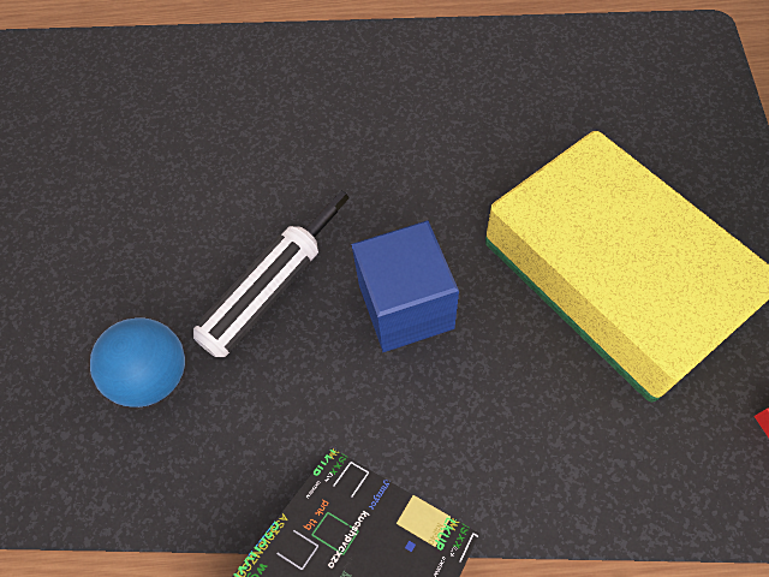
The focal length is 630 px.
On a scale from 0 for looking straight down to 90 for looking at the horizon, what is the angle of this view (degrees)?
27
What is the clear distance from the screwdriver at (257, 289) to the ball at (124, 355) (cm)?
0.6
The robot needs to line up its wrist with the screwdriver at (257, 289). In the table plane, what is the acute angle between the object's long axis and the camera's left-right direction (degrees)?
53
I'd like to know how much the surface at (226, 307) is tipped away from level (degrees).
7
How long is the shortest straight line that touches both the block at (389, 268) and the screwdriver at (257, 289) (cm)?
2.5
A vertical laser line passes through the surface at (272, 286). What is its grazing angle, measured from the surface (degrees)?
37
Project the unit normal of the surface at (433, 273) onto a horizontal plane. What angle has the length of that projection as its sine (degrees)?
0
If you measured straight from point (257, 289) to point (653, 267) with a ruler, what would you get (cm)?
17.9
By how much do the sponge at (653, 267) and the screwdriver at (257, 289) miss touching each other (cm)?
7.3
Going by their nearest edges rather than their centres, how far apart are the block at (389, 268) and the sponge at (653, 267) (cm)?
3.2
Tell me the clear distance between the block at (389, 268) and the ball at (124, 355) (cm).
8.7
